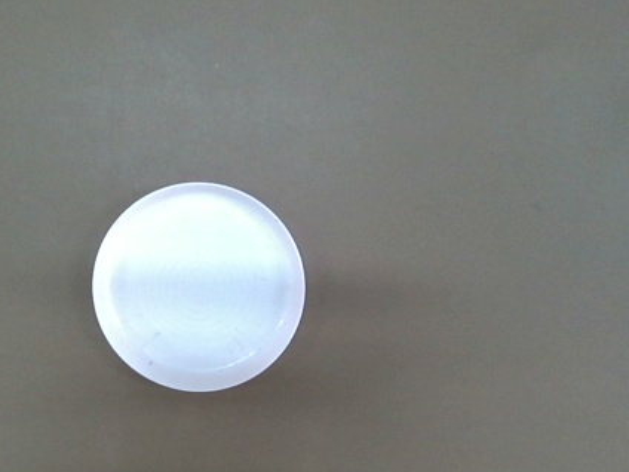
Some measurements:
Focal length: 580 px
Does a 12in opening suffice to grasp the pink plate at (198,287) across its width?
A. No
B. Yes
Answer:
B. Yes
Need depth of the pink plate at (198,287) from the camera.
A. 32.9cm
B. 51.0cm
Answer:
B. 51.0cm
